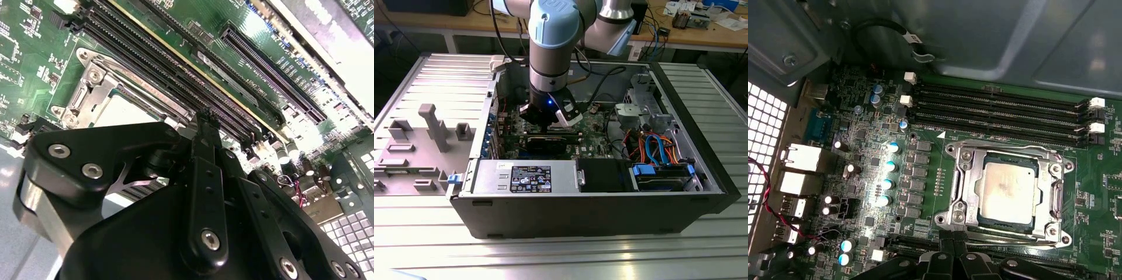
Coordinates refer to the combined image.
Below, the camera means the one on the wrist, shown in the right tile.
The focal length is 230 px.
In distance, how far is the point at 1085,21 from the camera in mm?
124

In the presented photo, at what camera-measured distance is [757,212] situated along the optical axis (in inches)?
5.70

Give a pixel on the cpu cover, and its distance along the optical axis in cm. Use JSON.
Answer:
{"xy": [965, 187], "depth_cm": 17.5}

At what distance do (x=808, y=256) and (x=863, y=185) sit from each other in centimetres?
6.5

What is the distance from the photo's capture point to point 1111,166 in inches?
7.18

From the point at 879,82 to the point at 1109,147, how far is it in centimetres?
19.9

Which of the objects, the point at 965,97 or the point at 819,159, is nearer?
the point at 819,159

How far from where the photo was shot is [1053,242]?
169 mm

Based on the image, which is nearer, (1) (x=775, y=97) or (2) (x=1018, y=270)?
(2) (x=1018, y=270)

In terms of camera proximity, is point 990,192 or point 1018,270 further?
point 990,192

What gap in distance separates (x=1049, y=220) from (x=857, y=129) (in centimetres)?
16.6

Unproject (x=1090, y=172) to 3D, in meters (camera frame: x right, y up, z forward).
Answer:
(0.124, -0.023, 0.182)

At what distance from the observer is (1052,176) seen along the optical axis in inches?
6.99

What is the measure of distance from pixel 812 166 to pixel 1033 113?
0.173 m

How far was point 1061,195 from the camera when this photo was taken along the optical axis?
0.172 metres

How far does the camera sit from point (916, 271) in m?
0.096

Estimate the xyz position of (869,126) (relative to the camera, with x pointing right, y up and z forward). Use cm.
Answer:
(-5.4, 1.4, 19.3)

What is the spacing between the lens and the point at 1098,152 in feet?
0.607
